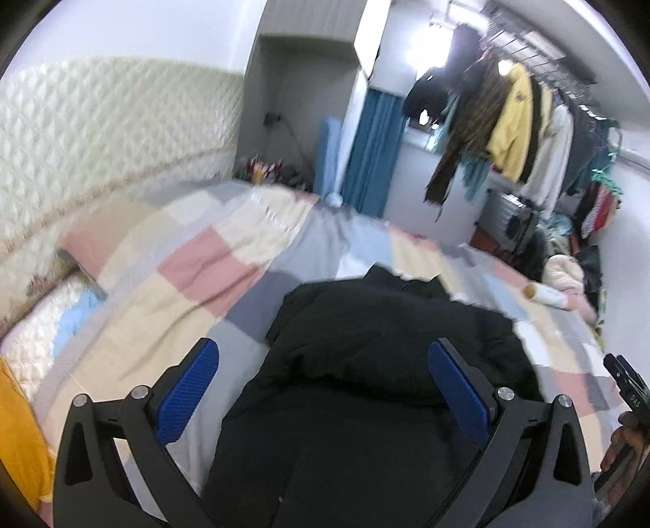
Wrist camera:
Question: Report the depth value at the surface at x=231, y=330.
Answer: About 39.2cm.

Question: Next, the distance between the surface at x=188, y=362 and the surface at x=478, y=211.
Answer: About 259.5cm.

Question: Please report the distance between the lens and the surface at x=131, y=208.
Answer: About 46.5cm.

